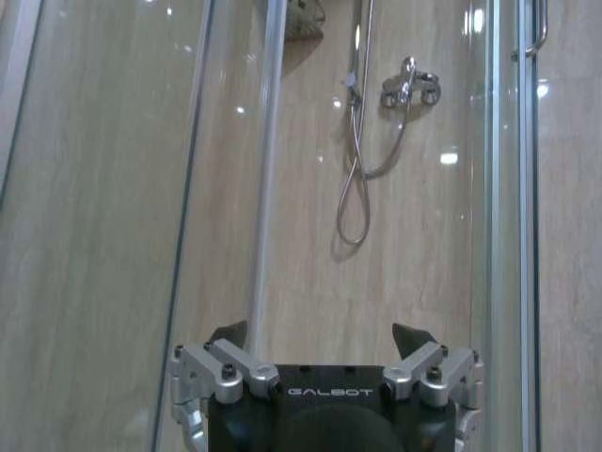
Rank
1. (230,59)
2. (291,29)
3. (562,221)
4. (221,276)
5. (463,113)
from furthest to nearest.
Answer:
(291,29) → (463,113) → (562,221) → (230,59) → (221,276)

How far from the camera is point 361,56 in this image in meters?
1.26

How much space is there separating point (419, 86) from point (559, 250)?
0.60 m

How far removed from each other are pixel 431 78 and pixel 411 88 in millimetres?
76

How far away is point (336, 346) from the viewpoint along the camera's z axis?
1099mm

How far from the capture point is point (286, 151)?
4.288 ft

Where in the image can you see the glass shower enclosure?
(236,169)

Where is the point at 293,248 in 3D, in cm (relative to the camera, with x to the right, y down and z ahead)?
(-4.7, 5.4, 122.0)

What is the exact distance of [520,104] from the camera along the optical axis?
2.157 ft

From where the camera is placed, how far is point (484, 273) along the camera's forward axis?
1.00 m

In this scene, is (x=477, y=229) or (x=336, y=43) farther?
(x=336, y=43)

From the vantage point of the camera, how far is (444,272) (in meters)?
1.04

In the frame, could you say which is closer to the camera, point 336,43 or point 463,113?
point 463,113

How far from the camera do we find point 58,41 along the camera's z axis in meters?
0.59

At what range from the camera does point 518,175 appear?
0.65m

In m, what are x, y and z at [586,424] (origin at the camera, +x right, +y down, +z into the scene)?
(0.774, 0.402, 0.852)

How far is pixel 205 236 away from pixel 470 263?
2.977ft

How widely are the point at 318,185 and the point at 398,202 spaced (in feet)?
1.03
